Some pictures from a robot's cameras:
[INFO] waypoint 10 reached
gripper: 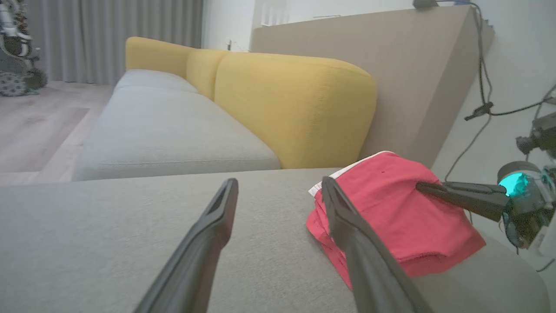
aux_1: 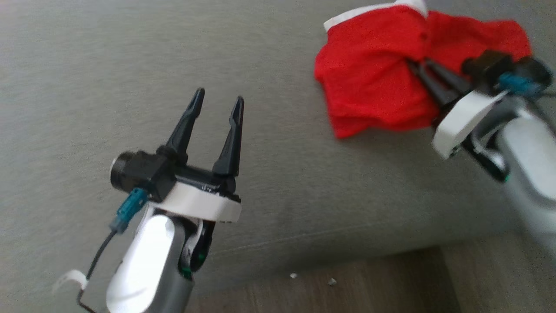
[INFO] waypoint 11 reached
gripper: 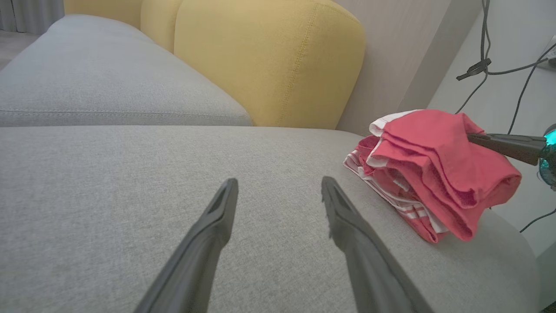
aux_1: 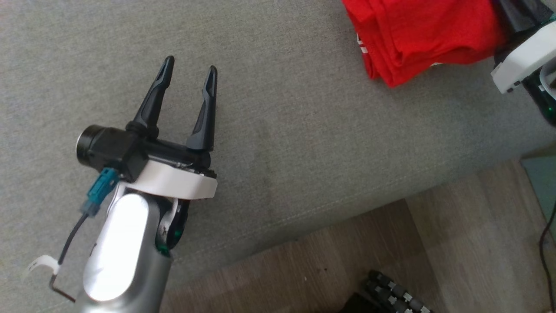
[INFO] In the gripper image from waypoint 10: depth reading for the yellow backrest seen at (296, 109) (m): 0.760
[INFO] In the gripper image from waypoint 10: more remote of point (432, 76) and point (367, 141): point (367, 141)
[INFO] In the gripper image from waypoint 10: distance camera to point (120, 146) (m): 0.546
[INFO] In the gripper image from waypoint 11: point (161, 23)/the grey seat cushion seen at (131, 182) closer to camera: grey seat cushion seen at (131, 182)
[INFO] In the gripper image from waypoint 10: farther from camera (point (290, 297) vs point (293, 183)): point (293, 183)
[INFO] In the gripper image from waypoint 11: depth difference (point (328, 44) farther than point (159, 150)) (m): 0.337
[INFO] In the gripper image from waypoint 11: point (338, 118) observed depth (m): 0.795
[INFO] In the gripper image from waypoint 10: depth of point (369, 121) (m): 0.817
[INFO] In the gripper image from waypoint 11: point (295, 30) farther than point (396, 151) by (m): 0.321
